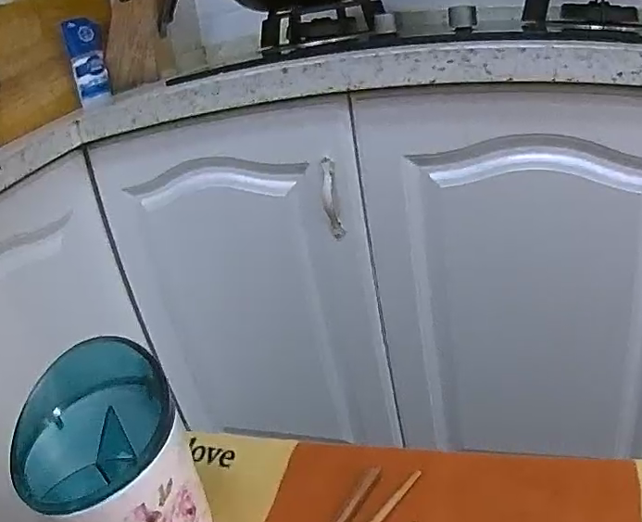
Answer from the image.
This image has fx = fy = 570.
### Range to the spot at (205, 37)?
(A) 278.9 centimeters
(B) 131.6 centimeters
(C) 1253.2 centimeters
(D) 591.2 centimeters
(B) 131.6 centimeters

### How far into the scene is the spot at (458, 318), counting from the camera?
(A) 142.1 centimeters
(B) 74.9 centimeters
(B) 74.9 centimeters

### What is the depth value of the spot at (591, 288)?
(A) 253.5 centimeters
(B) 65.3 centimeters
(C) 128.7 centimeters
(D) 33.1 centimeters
(B) 65.3 centimeters

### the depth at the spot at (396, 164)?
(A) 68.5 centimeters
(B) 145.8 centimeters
(A) 68.5 centimeters

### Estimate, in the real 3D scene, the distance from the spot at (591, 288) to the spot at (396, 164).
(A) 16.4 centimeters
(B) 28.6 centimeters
(B) 28.6 centimeters

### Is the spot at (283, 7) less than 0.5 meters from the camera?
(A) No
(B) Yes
(A) No

